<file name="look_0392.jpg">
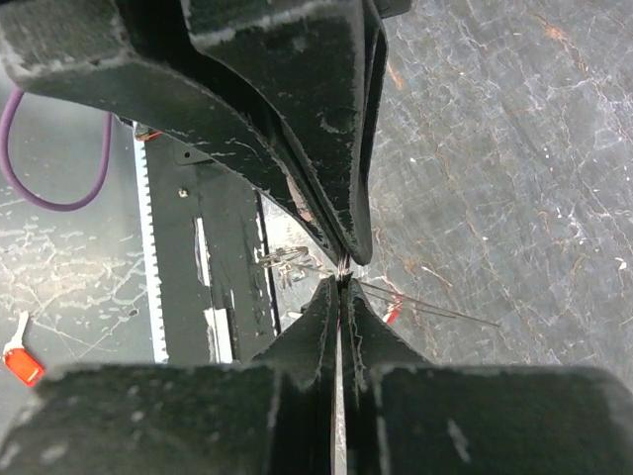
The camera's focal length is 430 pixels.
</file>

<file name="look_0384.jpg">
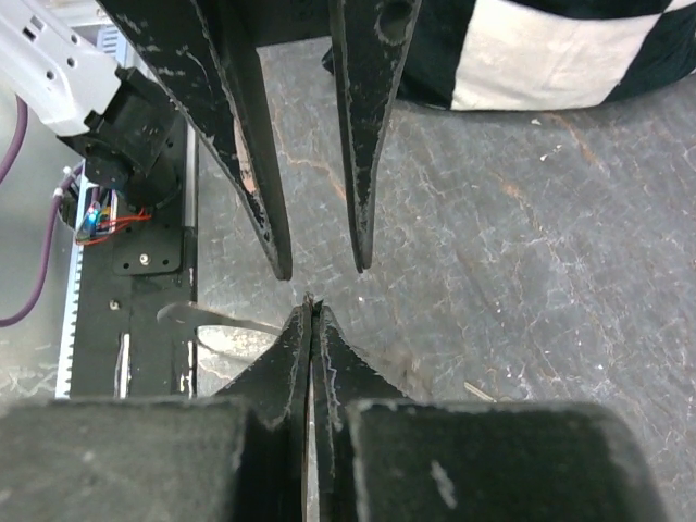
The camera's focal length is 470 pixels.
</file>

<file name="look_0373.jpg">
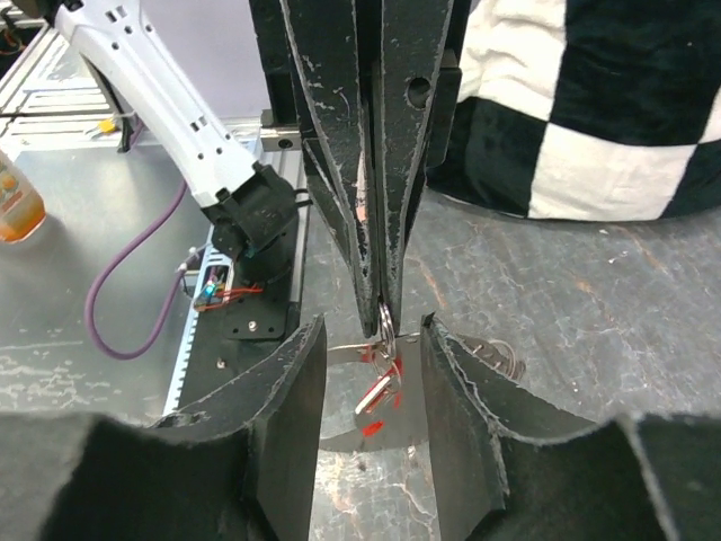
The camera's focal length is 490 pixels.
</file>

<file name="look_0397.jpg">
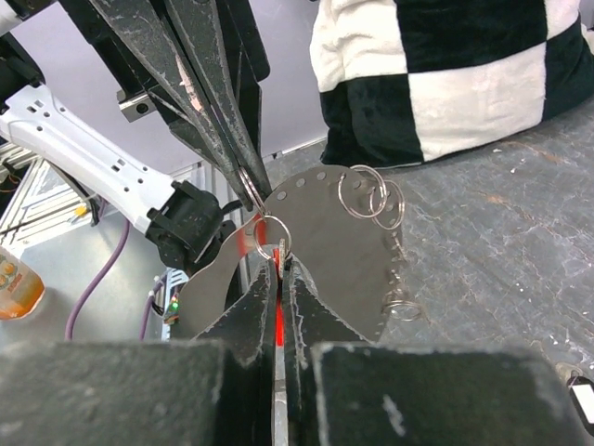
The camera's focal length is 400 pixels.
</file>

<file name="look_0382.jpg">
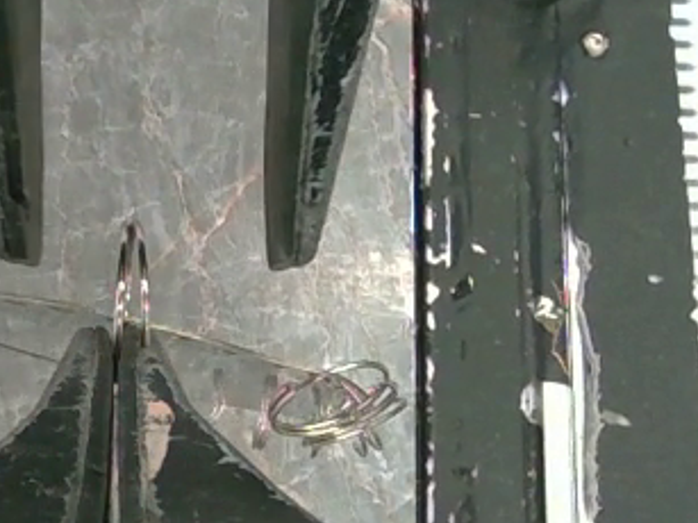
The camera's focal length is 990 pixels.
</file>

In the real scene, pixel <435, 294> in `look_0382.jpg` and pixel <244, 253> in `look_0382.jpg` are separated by 8.5 cm, point to point.
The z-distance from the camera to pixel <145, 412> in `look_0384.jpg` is 3.3 cm.
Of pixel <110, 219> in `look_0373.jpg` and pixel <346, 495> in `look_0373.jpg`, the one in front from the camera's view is pixel <346, 495> in `look_0373.jpg`.
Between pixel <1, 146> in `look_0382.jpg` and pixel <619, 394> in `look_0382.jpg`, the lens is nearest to pixel <1, 146> in `look_0382.jpg`.
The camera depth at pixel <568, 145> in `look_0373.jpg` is 53.5 cm.
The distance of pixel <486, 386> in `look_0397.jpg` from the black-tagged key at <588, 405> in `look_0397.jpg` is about 39.9 cm.
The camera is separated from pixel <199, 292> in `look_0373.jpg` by 58.8 cm.
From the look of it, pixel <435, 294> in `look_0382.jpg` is 45.1 cm from the camera.
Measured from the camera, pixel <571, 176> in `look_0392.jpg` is 39.8 cm away.
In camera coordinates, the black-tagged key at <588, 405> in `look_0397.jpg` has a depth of 33.2 cm.
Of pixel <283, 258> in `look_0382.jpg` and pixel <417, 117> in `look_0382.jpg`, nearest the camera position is pixel <283, 258> in `look_0382.jpg`.
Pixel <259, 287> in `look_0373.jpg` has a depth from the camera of 57.6 cm.
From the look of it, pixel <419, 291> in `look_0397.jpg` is 45.6 cm from the camera.
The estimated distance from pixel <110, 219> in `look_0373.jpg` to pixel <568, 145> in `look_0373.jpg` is 59.4 cm.
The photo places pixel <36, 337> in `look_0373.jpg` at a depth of 56.6 cm.
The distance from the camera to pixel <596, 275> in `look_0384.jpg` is 47.5 cm.
